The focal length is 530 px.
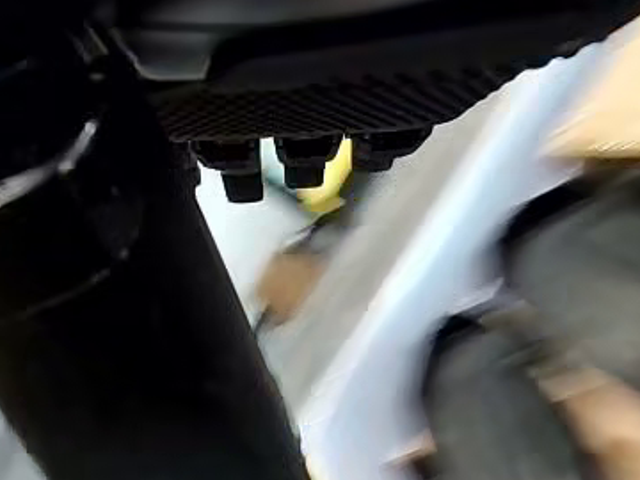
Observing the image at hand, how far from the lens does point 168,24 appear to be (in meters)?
0.05

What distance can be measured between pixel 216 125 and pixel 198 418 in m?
0.04

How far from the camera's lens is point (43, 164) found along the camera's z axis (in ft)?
0.15

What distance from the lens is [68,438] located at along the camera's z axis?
5.4 centimetres

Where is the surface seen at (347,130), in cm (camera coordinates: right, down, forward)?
(0.3, -1.4, 7.5)

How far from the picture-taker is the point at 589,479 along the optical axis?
1.157 feet

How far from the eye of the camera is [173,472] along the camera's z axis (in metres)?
0.06

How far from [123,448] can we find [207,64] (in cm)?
4.2

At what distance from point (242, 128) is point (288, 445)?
0.04 meters

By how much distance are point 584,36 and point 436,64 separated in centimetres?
1.3

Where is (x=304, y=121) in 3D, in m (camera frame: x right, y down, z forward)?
(-0.002, -0.015, 0.071)

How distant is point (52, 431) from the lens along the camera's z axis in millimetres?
53

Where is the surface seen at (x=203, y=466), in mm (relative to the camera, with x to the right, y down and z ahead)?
(-14, 27, 60)

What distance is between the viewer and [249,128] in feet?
0.24

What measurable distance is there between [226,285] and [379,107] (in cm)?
2.8

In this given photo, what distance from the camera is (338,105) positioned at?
2.65 inches

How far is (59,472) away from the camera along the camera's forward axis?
5.6 centimetres
